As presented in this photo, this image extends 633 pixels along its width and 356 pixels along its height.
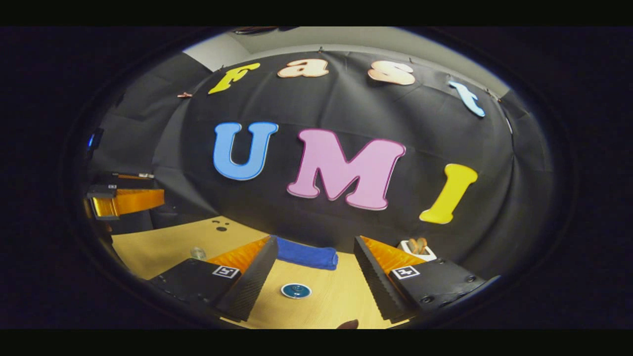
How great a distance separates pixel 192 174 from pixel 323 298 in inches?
33.24

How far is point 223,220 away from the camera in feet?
2.357

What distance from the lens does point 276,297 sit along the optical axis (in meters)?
0.311

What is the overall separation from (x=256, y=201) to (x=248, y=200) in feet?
0.153

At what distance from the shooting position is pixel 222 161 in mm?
570

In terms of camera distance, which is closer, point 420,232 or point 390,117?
point 390,117

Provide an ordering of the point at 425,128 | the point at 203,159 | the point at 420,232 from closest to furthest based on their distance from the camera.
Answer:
the point at 425,128, the point at 420,232, the point at 203,159

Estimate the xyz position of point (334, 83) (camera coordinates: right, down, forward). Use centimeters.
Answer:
(6.6, -45.1, 41.1)

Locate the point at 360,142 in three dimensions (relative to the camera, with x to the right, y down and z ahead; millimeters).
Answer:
(144, -175, 453)

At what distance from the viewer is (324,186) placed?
511 mm

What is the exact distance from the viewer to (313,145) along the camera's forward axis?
480mm

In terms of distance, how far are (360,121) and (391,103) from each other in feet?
0.543

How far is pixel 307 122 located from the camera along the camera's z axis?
18.51 inches

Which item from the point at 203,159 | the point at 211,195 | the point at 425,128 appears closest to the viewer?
the point at 425,128

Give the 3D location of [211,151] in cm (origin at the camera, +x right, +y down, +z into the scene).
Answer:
(-51.5, -21.6, 56.6)

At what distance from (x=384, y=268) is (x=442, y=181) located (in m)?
0.547

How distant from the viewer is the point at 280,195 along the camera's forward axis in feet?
1.828

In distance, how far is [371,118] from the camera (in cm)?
42.5

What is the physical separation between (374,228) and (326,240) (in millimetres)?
199

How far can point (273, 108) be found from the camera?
0.478 meters

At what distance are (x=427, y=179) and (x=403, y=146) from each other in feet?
0.523

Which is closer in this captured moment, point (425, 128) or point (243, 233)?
point (425, 128)

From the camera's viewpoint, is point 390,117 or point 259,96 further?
point 259,96
